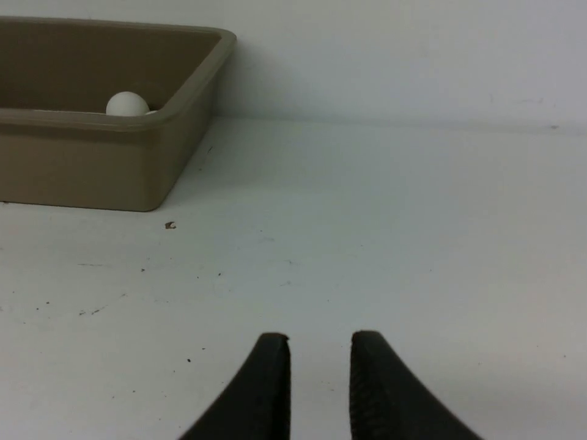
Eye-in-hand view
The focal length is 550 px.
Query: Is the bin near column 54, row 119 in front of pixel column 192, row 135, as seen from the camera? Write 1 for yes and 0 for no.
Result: 1
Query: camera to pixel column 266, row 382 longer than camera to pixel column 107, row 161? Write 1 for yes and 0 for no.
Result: 0
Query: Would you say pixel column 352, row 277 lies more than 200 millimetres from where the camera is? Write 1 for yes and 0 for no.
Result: 1
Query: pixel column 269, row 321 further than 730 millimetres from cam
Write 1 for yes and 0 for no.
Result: 0
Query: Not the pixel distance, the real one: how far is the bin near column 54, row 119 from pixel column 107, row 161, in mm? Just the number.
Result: 46
